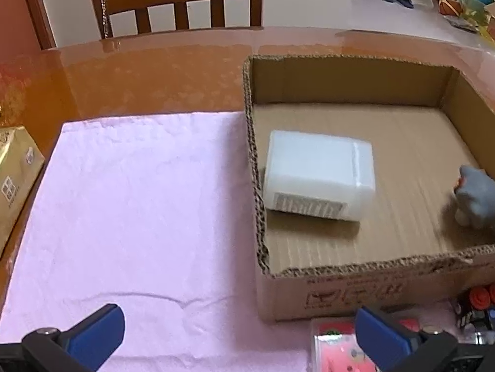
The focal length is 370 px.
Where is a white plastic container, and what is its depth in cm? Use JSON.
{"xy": [318, 176], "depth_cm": 26.2}
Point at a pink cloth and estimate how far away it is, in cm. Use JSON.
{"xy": [146, 210], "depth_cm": 32.1}
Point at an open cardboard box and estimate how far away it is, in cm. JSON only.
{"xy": [407, 289], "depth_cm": 22.8}
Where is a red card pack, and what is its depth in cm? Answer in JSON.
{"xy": [336, 358], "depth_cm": 23.1}
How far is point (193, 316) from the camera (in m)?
0.263
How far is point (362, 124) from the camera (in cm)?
37.3
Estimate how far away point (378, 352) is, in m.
0.116
